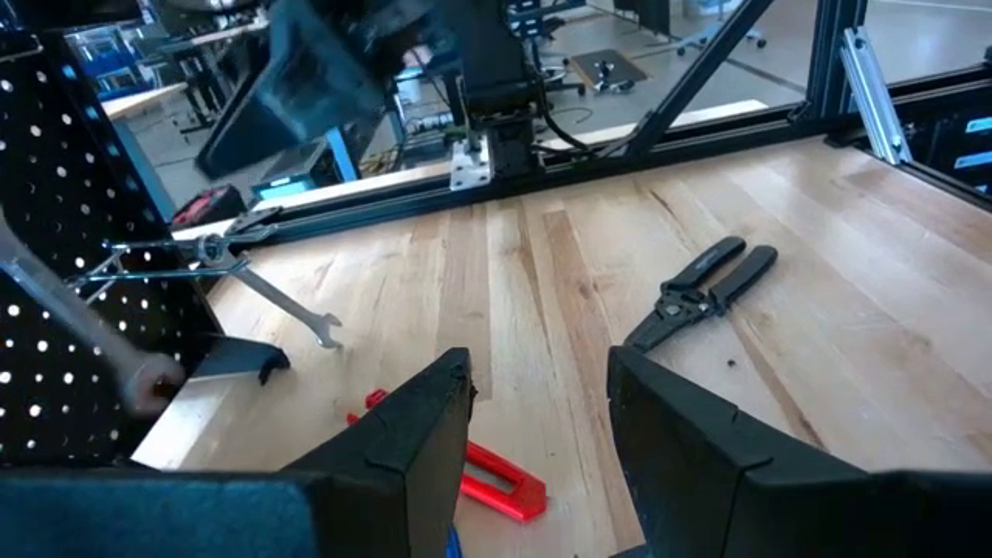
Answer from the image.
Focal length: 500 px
> Fingertips to the black pliers located at (684, 307): how far (m)? A rough figure will do.
0.28 m
> Compute the distance from the fingertips to the wrench located at (214, 254). (Unit: m) A rough figure will do.
0.32 m
